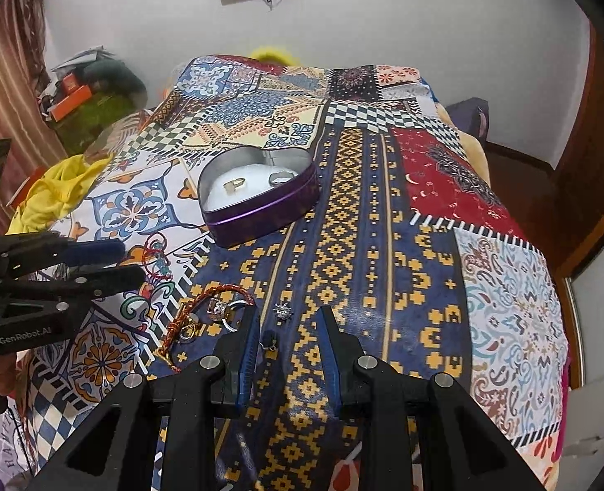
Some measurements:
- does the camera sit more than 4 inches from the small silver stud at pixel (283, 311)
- Yes.
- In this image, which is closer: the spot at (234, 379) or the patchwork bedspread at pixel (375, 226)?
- It looks like the spot at (234, 379) is nearer.
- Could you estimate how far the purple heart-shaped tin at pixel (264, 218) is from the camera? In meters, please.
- 0.181 meters from the camera.
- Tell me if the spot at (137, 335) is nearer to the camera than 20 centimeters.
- Yes.
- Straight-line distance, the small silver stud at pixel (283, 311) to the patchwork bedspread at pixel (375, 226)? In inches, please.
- Somewhere around 3.5 inches.
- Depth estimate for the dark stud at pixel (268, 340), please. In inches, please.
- I'd estimate 5.4 inches.
